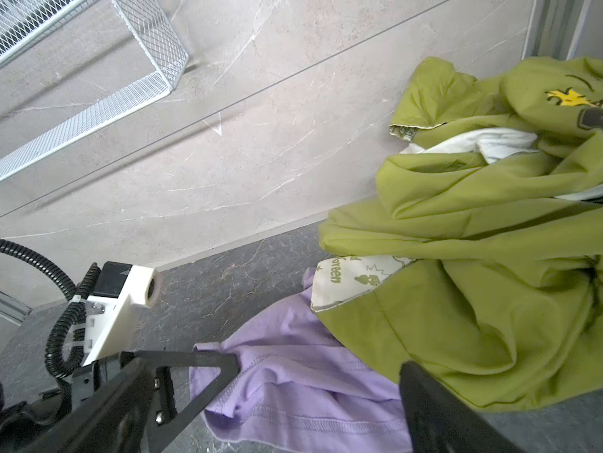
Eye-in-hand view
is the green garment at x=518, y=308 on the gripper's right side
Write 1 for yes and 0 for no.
1
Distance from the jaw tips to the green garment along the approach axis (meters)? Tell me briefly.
That'd be 0.079 m.
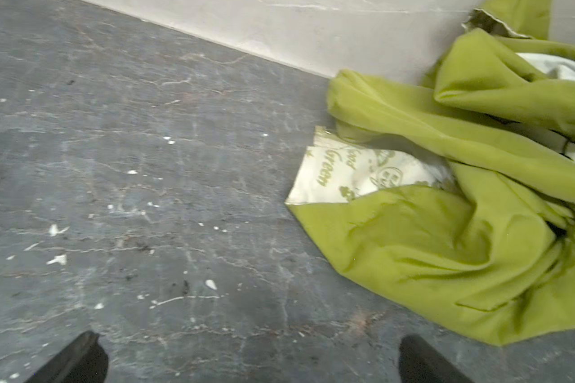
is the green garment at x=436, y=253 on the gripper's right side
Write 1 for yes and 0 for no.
1
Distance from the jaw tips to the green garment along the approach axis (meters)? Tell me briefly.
That'd be 0.127 m.
